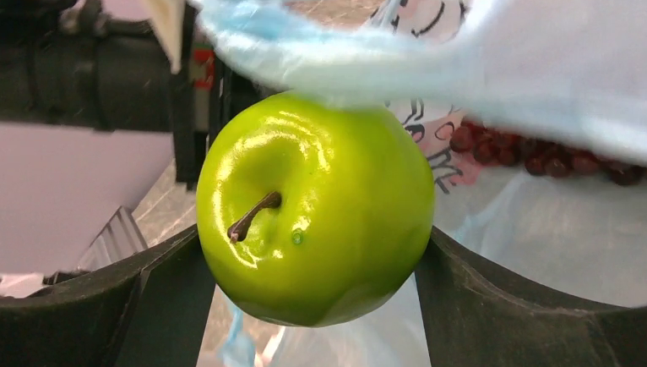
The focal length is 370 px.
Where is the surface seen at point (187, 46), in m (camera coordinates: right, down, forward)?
(-0.055, -0.056, 0.150)

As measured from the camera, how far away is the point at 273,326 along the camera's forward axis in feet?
1.303

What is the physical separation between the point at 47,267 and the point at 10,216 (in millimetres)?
119

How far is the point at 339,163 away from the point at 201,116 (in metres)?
0.108

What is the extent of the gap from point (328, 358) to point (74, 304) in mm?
321

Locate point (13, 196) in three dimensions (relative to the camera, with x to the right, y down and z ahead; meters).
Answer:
(-0.498, 0.021, 0.592)

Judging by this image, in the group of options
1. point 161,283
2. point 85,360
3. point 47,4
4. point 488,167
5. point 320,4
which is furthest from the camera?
point 320,4

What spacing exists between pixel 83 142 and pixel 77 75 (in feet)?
1.790

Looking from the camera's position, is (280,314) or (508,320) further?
(280,314)

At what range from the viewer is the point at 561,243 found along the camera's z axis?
28.2 centimetres

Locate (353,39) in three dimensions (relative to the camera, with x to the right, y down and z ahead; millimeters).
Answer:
(8, -37, 95)

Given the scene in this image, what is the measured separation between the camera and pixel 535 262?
0.939 feet

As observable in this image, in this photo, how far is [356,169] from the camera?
9.4 cm

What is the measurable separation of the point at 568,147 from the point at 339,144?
27.5cm

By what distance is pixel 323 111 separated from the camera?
0.323 ft

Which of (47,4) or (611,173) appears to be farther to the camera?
(611,173)

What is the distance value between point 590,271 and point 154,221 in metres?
0.600

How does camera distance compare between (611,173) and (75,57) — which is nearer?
(75,57)

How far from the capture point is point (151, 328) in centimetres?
9.0

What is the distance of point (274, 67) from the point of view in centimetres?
9.7

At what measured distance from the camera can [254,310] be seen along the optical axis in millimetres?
103

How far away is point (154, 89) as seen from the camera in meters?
0.173

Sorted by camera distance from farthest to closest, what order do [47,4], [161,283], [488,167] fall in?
[488,167]
[47,4]
[161,283]
